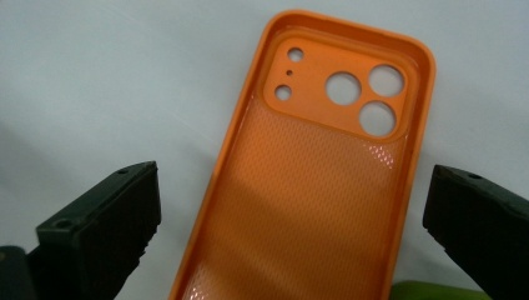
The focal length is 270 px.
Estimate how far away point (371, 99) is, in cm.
12.3
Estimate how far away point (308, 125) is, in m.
0.122
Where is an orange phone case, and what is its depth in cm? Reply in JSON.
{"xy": [323, 188], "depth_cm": 11.6}
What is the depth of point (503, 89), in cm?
12.3
